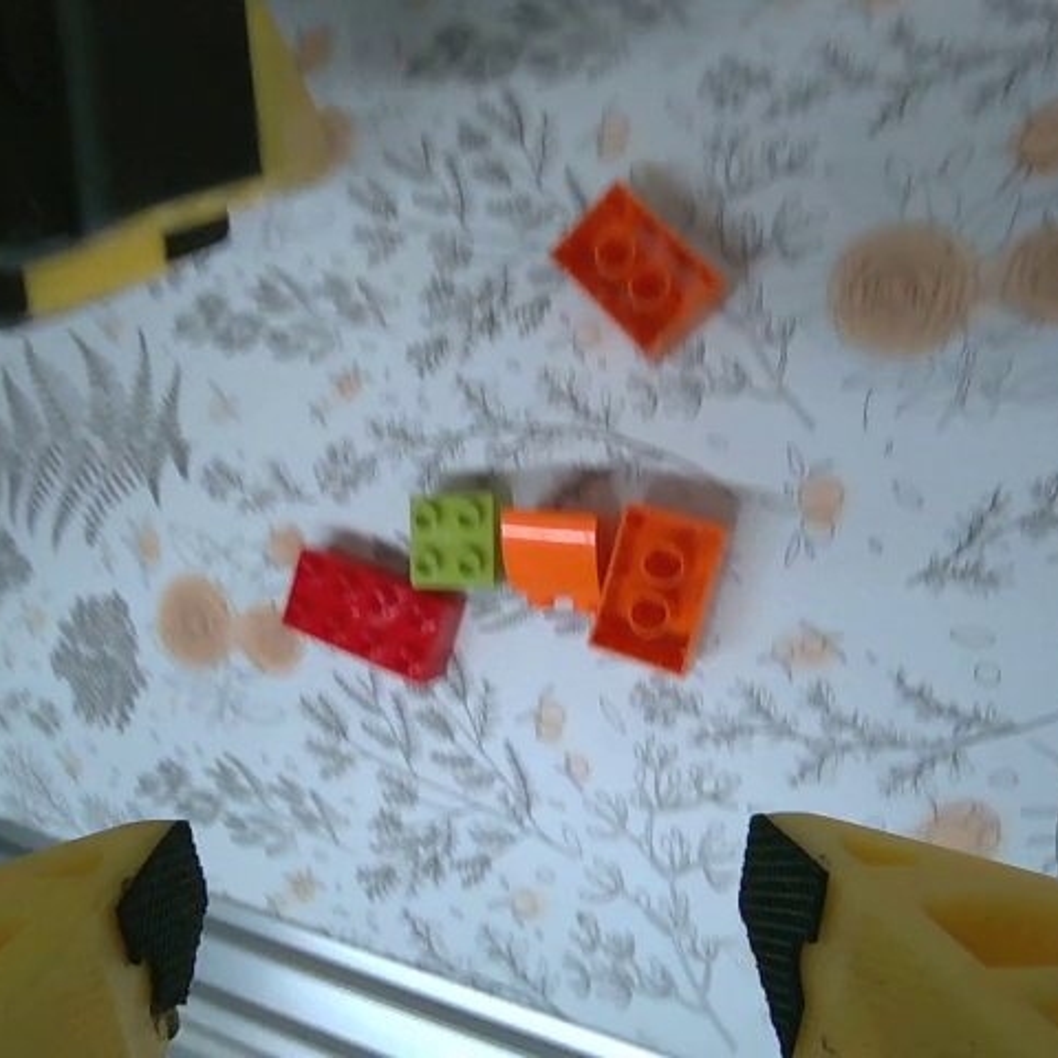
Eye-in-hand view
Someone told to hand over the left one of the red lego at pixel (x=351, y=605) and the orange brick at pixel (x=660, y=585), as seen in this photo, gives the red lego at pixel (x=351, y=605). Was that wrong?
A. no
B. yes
A.
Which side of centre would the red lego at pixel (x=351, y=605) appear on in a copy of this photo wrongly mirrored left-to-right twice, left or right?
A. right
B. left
B.
